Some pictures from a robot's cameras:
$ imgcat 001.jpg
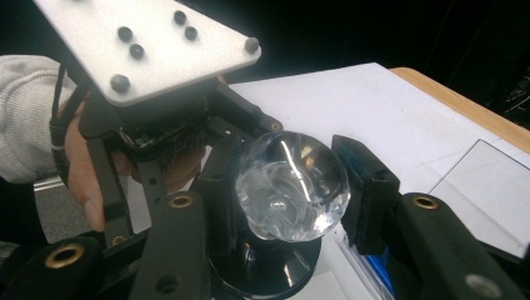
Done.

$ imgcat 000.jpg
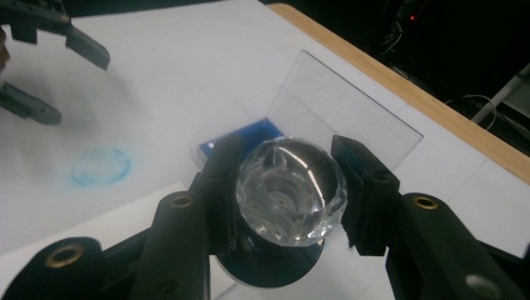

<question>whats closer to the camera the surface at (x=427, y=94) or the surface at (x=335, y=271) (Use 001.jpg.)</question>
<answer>The surface at (x=335, y=271).</answer>
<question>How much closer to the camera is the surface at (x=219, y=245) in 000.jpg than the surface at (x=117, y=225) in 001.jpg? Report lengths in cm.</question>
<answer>4.0 cm.</answer>
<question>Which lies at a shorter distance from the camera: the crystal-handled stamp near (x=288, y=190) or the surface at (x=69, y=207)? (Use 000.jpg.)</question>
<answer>The crystal-handled stamp near (x=288, y=190).</answer>
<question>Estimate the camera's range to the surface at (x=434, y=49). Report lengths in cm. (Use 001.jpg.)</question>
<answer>127.5 cm.</answer>
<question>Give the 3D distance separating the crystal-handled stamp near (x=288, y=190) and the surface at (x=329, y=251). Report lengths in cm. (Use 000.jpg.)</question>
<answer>16.4 cm.</answer>
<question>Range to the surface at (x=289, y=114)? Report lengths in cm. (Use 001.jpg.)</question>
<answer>41.5 cm.</answer>
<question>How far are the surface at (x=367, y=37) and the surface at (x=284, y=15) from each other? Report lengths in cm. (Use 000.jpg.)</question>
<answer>121.1 cm.</answer>
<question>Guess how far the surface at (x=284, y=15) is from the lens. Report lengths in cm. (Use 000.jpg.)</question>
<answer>57.7 cm.</answer>
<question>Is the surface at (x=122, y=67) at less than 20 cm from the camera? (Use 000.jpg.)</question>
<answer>No.</answer>
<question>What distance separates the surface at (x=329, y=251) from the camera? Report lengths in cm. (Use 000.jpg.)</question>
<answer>22.8 cm.</answer>
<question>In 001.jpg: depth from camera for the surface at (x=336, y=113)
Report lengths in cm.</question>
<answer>42.2 cm.</answer>
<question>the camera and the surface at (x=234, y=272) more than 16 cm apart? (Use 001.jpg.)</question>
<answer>No.</answer>
